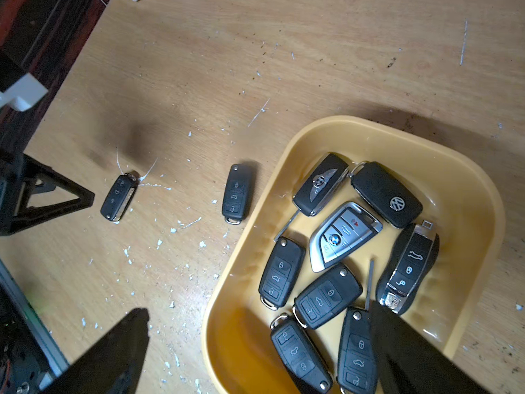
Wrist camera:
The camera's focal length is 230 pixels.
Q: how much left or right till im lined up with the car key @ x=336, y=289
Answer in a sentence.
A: With respect to the gripper tips, the lateral displacement of the car key @ x=336, y=289 is 3.0 inches to the right.
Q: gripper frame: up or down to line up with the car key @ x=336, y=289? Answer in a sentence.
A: In the gripper's frame, pointing straight at the car key @ x=336, y=289 requires the gripper to move down.
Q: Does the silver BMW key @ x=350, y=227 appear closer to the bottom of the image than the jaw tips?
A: Nope.
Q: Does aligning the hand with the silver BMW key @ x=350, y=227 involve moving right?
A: yep
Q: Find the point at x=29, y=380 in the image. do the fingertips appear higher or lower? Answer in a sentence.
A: The fingertips are higher in the image.
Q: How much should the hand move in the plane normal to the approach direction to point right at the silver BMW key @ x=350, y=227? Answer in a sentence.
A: In the gripper's own frame, pointing the fingers straight at the silver BMW key @ x=350, y=227 calls for a shift of 3.7 inches to the right and 2.0 inches down.
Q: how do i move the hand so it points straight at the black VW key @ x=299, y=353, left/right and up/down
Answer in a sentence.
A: To point right at the black VW key @ x=299, y=353, I need to shift 1.7 inches to the right and 5.7 inches down.
